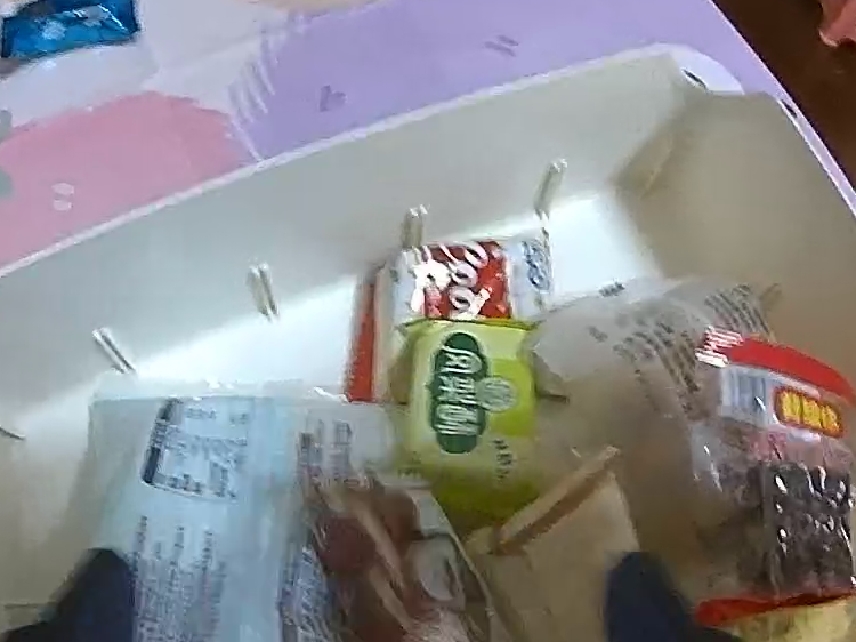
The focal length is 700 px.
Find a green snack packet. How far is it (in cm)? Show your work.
Pixel: (470, 418)
Endpoints: (402, 422), (534, 419)
Size in the image = sqrt((534 - 402)^2 + (422 - 419)^2) = 132 px
True size ≈ 4.2 cm
Depth = focal length * true size / size in the image = 700 * 4.2 / 132 = 22.3 cm
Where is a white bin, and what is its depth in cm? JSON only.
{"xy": [680, 176], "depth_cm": 26.5}
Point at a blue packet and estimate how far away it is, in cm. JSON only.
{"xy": [83, 16], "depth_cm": 30.5}
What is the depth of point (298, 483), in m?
0.204
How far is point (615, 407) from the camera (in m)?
0.208
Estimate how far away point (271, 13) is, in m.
0.326
